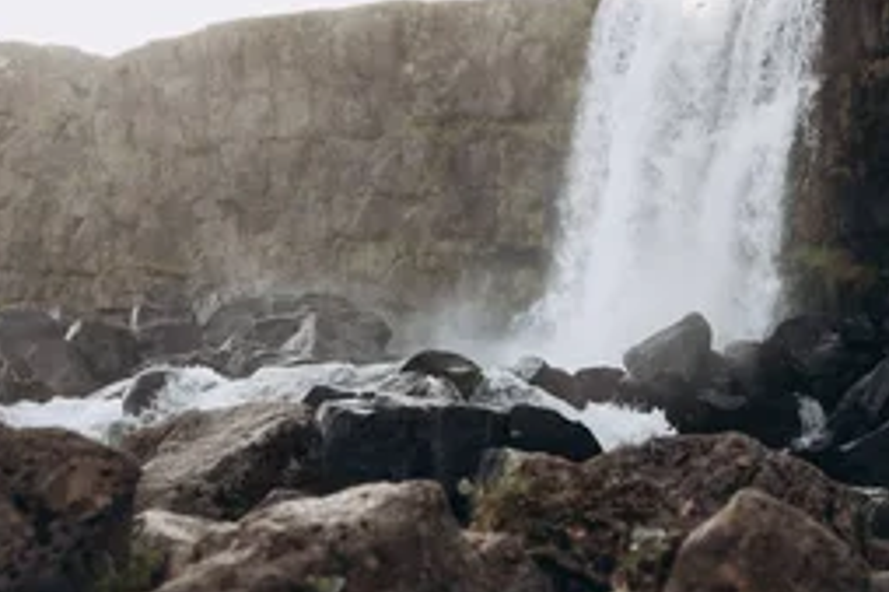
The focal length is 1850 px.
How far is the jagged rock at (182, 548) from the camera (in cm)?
533.6
